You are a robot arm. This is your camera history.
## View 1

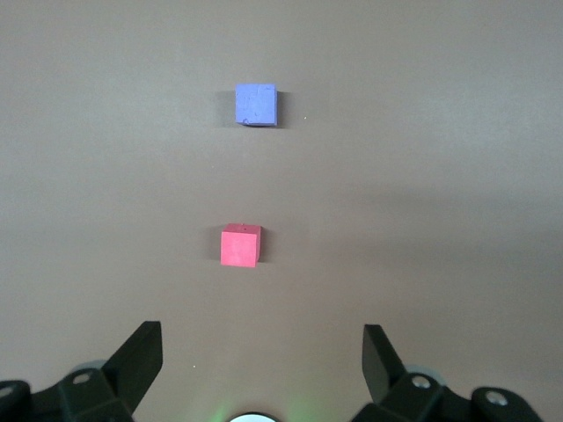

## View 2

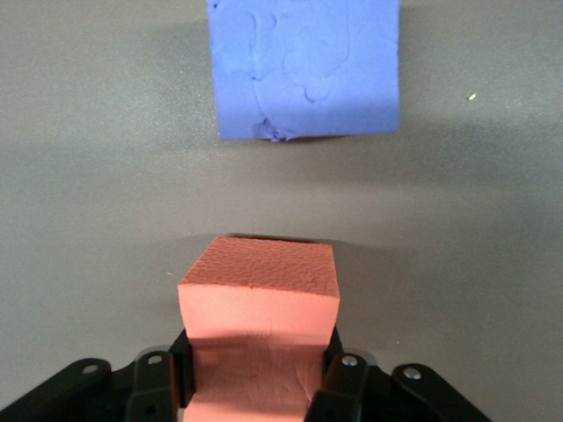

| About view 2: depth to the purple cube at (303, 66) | 0.110 m |
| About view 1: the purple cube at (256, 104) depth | 0.527 m |
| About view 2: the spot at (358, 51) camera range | 0.108 m |
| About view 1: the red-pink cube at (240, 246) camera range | 0.577 m |
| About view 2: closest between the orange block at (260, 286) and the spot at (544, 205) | the orange block at (260, 286) |
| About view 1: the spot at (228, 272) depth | 0.646 m |
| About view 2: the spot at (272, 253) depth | 0.156 m |
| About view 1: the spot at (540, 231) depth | 0.605 m |
